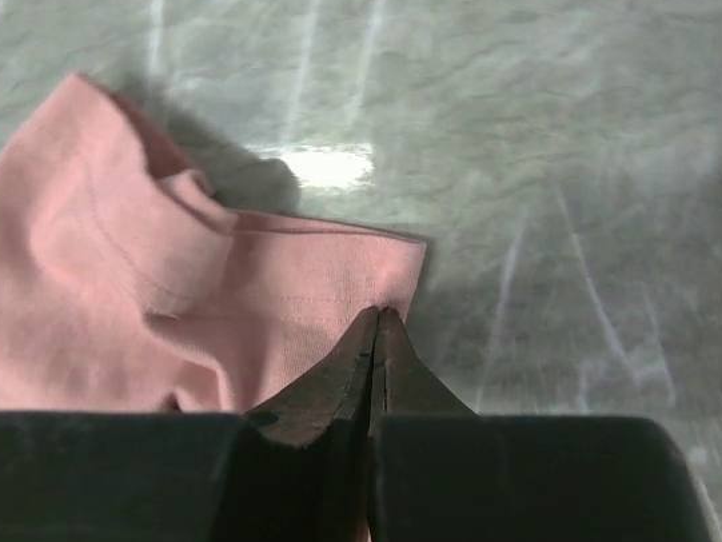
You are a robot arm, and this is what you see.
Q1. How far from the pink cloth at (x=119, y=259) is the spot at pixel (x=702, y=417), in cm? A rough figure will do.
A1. Roughly 16 centimetres in a straight line.

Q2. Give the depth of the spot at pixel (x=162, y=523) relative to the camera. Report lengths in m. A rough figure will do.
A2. Depth: 0.03 metres.

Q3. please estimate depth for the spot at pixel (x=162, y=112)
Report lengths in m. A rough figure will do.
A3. It's roughly 0.16 metres from the lens.

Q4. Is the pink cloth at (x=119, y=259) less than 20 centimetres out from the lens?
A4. yes

